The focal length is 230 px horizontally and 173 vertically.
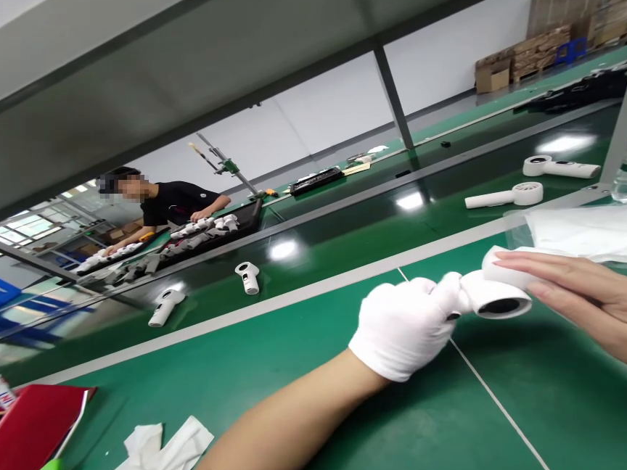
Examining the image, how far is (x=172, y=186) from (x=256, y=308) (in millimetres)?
1637

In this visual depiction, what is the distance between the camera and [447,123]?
118.3 centimetres

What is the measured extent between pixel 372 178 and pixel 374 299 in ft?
3.165

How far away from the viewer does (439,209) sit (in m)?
0.504

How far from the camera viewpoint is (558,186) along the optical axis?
40.1 centimetres

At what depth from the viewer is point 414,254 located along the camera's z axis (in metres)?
0.394

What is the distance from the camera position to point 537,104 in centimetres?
80.6

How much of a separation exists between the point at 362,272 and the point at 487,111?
1402 millimetres

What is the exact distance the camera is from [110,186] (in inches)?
62.91

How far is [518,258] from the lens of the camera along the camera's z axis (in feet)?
0.555

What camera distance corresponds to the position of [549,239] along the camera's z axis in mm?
280

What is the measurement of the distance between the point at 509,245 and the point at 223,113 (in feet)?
3.470

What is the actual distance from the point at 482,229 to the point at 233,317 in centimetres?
50.5

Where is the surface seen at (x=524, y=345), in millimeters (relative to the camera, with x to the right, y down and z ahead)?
(219, 151, 206)

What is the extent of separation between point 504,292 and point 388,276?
22.1 cm

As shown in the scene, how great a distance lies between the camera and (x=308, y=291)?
0.427 meters

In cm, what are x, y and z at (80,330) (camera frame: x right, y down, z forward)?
(-204.6, 113.8, 223.5)

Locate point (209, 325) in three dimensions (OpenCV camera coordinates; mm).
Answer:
(-193, 229, 451)
